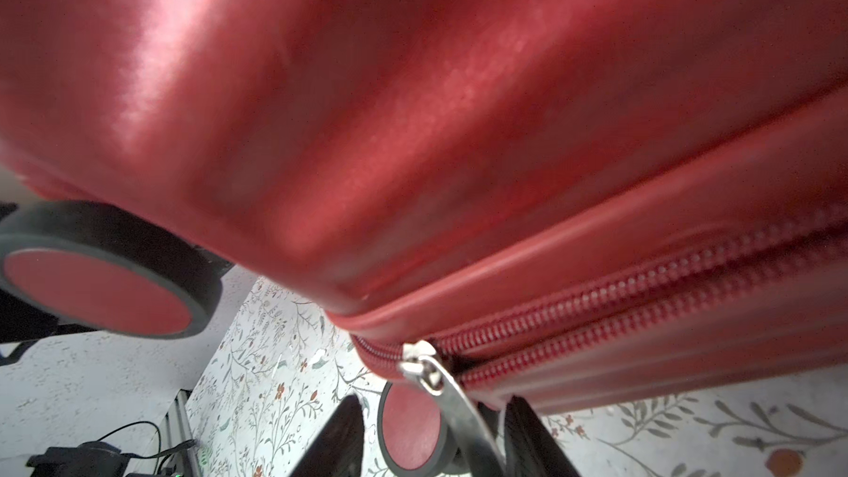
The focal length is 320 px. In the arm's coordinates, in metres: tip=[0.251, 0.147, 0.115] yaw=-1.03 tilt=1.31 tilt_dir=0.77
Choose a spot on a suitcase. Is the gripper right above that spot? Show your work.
Suitcase: at (425, 130)
Where the gripper would land: (578, 474)
Gap right in the picture ≈ 0.051 m (as if seen from straight overhead; perspective puts the point's pixel left of the landing spot)
Gap up in the picture ≈ 0.014 m
Picture right, in the arm's axes = (cos(yaw), sin(yaw)) = (cos(-1.03), sin(-1.03)) = (0.515, -0.857)
Picture up, in the arm's axes = (-sin(yaw), cos(yaw)) = (0.857, 0.515)
Move = gap right × picture right + gap up × picture up = 0.051 × (0.515, -0.857) + 0.014 × (0.857, 0.515) = (0.038, -0.036) m
Goal = tip + move = (0.251, 0.147) + (0.038, -0.036) = (0.289, 0.111) m
Distance to move = √(0.038² + (-0.036)²) = 0.052 m
Lined up (within 0.02 m)? 0.052 ≥ 0.02, so no
